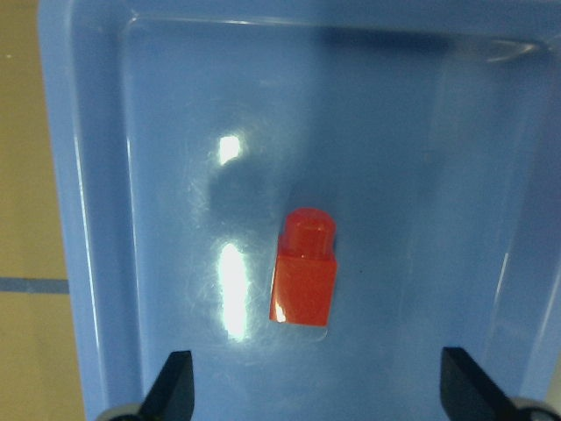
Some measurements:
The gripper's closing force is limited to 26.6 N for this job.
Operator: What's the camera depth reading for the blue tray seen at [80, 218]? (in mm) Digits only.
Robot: 201
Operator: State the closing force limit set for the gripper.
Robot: 26.6 N
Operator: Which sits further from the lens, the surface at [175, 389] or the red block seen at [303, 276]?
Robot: red block seen at [303, 276]
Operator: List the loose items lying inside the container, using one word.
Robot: Block
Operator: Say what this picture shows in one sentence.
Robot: The picture shows a gripper's view down into a blue tray holding a single small red block.
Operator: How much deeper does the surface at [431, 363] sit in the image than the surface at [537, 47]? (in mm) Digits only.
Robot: 57
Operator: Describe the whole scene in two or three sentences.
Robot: A small red block with a rounded knob at one end lies inside a blue tray with raised edges. The tray rests on a yellowish-brown surface crossed by a dark line, and bright reflections show on the tray's floor. Two black gripper fingertips are visible at the bottom of the view.
